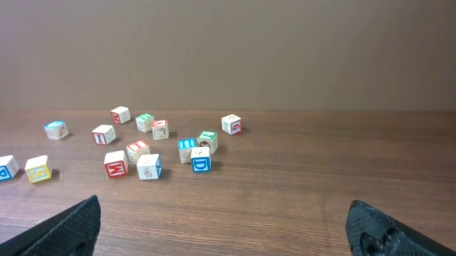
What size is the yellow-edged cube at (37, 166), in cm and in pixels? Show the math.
Physical size ≈ 4.0 cm
Opposite edges: (34, 158), (42, 180)
Apparent size = sqrt((42 - 34)^2 + (180 - 158)^2) = 23 px
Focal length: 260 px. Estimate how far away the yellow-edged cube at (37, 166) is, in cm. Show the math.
Depth = focal length * physical size / apparent size = 260 * 4.0 / 23 = 45.2 cm
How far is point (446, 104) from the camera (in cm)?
56.3
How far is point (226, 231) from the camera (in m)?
0.313
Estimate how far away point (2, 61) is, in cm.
67.9
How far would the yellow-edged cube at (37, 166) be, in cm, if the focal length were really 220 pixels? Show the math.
Depth = focal length * physical size / apparent size = 220 * 4.0 / 23 = 38.3 cm
